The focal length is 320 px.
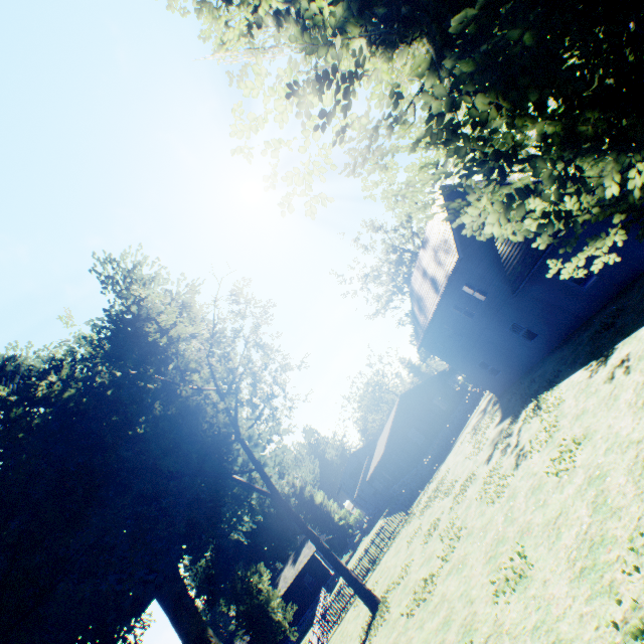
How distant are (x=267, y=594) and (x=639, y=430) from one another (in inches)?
1088

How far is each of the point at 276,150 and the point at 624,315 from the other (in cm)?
1473

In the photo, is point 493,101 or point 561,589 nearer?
point 493,101

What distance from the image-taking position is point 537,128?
160 cm

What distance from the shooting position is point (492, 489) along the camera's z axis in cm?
1227

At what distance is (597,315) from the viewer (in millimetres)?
14945

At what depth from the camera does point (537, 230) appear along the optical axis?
5.22 ft

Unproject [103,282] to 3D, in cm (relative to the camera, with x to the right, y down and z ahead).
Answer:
(-1905, -346, 2803)

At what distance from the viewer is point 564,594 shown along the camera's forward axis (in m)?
5.60

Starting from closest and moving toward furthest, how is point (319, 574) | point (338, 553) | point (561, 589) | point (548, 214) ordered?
point (548, 214) < point (561, 589) < point (319, 574) < point (338, 553)

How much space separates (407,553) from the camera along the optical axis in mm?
17812

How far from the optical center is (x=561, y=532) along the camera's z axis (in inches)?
266

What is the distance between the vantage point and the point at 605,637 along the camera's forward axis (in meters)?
4.42

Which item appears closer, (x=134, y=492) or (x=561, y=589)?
(x=561, y=589)

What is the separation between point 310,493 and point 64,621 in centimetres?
4014

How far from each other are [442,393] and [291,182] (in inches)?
1523

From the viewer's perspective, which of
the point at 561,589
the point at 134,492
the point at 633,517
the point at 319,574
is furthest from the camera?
the point at 319,574

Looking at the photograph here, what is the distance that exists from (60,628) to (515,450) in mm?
28386

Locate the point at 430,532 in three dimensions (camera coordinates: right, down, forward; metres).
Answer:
(5.43, 10.58, 16.16)

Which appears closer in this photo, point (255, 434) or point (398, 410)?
point (255, 434)

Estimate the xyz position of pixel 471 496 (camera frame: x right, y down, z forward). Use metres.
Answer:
(6.54, 7.64, 14.09)

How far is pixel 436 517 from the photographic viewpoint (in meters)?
17.0

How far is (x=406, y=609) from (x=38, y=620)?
2203 cm
